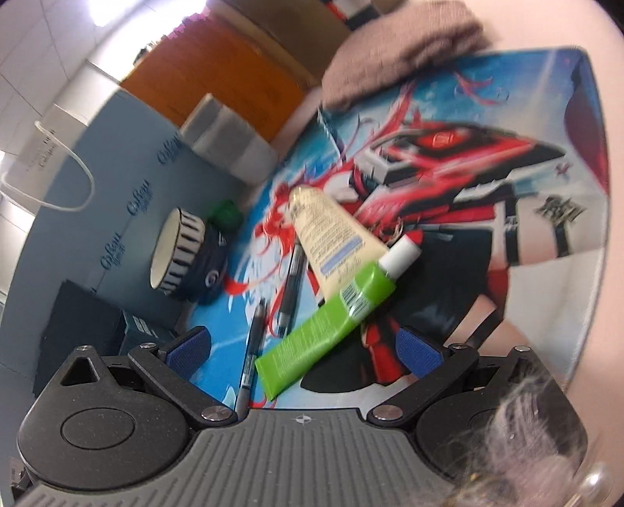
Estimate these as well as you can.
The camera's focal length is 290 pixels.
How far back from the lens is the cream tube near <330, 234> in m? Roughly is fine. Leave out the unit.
0.22
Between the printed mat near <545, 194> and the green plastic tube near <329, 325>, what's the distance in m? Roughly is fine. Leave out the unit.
0.16
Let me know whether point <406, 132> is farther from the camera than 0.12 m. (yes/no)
yes
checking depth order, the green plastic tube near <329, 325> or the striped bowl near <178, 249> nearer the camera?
green plastic tube
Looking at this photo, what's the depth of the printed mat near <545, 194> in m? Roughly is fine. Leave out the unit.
0.12
